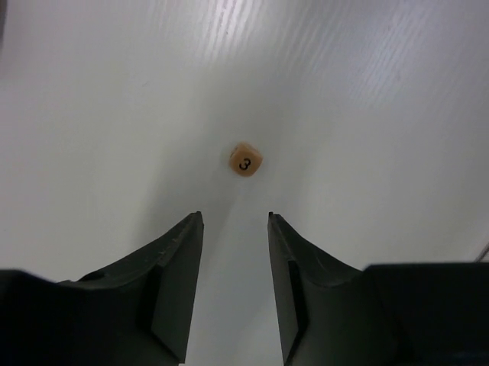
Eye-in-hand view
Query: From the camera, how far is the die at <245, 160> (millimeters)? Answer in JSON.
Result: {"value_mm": 169}
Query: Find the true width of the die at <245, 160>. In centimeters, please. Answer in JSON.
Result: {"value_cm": 1.7}
